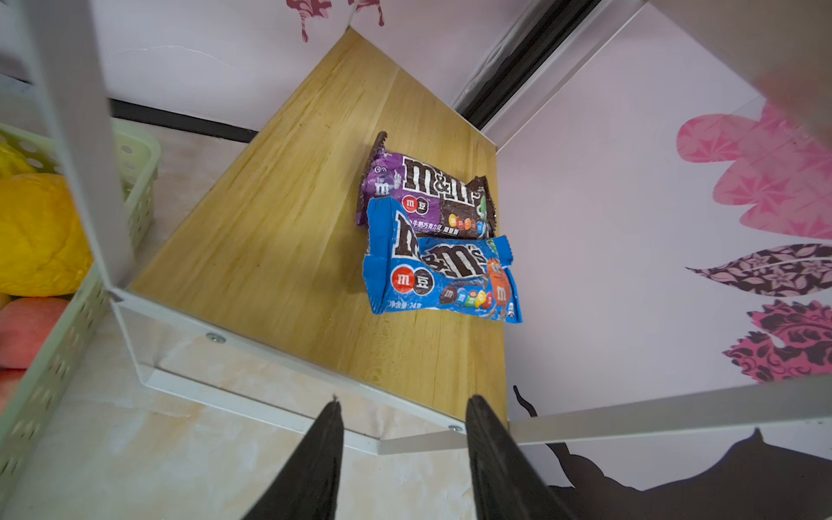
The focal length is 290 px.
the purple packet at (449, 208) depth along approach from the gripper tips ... 5.4 in.
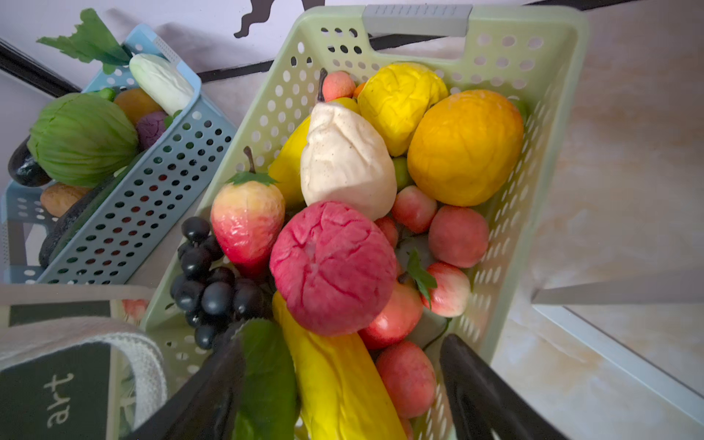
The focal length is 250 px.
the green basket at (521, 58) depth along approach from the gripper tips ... 5.0 in.
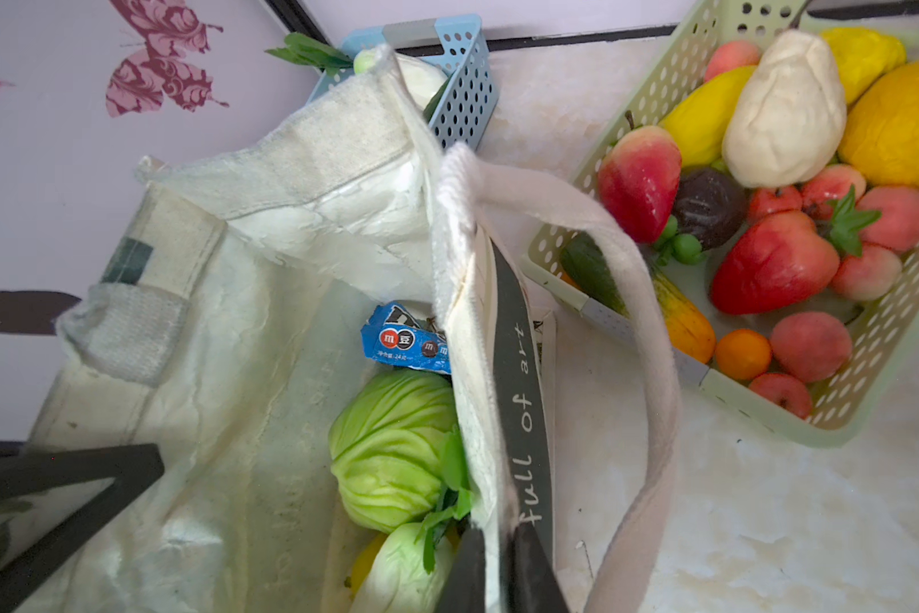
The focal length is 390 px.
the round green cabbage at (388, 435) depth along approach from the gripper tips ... 4.6 in.
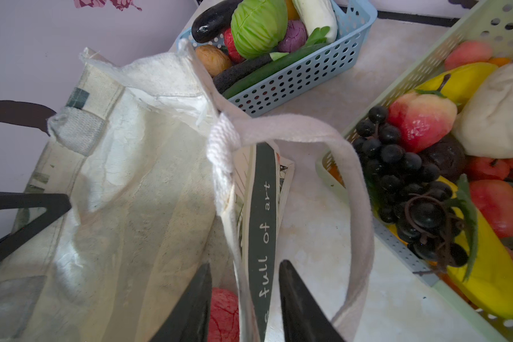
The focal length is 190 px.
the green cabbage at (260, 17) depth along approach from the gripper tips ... 11.2 in.
